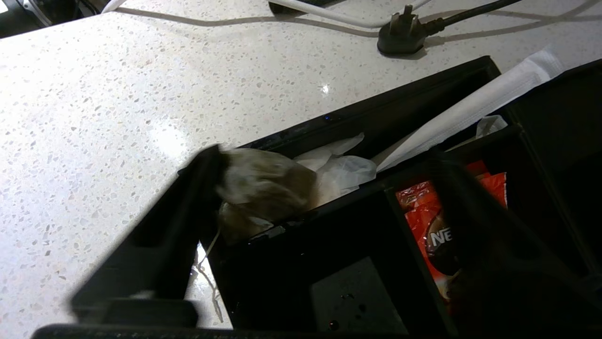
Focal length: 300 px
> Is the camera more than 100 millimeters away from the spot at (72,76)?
Yes
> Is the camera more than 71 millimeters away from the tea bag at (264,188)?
Yes
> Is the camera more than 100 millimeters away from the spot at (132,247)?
No
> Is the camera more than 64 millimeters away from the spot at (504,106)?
Yes
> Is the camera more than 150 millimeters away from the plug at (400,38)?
Yes
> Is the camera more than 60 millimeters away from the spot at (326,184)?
Yes
